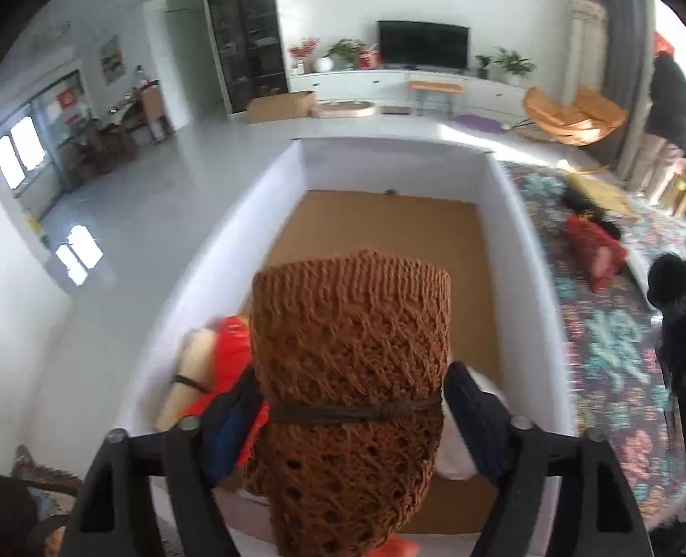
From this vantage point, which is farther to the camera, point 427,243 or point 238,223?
point 427,243

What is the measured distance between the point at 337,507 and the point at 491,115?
9.990 feet

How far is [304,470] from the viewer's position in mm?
75

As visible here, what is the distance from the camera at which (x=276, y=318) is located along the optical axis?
0.280 feet

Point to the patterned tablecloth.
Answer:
[602,343]

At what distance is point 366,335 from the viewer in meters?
0.08

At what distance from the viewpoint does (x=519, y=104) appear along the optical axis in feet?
6.46

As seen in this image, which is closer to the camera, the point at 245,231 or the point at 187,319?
the point at 187,319

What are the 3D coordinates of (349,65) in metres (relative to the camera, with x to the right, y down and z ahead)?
(0.044, -2.129, 2.233)

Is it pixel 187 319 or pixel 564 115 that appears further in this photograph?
pixel 564 115

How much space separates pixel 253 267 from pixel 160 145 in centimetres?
394.2

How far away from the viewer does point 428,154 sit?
374 mm

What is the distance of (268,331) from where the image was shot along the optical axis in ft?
0.28

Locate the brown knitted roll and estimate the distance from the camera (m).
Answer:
(350,366), 0.082 m

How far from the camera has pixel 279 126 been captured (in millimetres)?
2373

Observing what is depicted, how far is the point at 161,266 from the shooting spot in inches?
55.71

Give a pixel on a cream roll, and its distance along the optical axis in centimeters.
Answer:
(189,371), 19.7 centimeters

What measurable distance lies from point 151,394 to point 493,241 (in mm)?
397

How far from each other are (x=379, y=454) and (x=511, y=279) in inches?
9.65

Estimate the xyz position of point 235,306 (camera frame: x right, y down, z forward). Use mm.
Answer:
(-116, 30, 289)

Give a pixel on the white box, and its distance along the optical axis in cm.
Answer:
(524, 270), 22.0 cm
